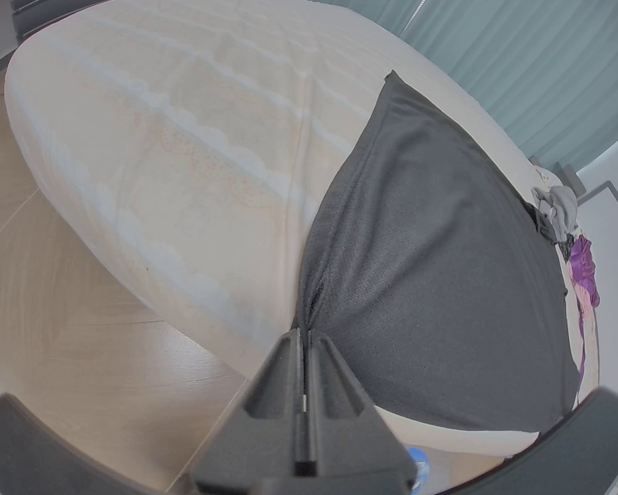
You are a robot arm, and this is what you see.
distance camera to the spot at x=449, y=300	146 mm
farther target (the spot at x=500, y=250, the spot at x=372, y=68)	the spot at x=372, y=68
viewer distance to the spot at x=453, y=52	870 mm
distance between the spot at x=115, y=156 and the spot at x=372, y=68	391 mm
lens-to-spot at x=298, y=94 distance	172 mm
camera proximity the spot at x=115, y=156 vs the spot at x=479, y=218	the spot at x=115, y=156
